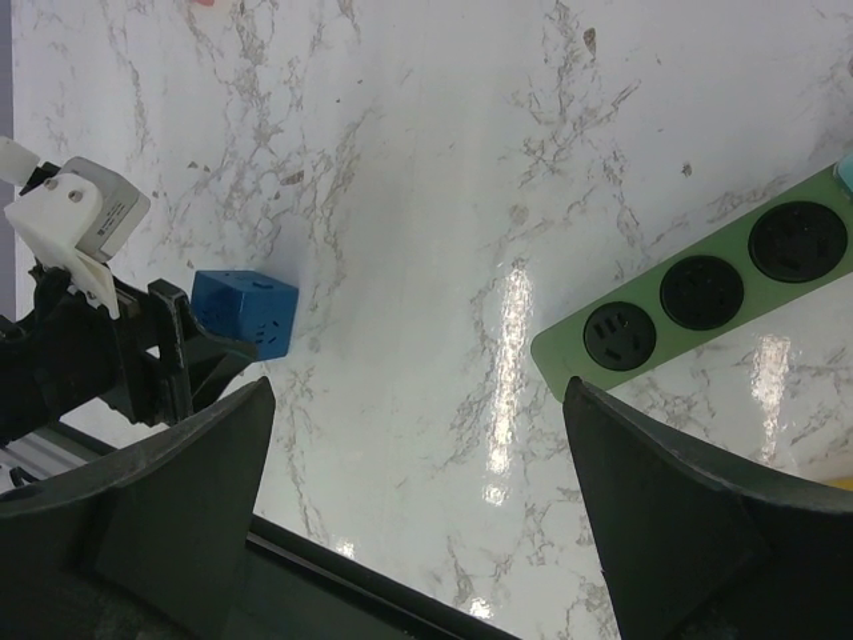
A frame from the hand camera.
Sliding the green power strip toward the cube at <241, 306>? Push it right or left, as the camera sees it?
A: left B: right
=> A
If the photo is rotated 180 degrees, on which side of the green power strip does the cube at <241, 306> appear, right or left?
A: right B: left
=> A
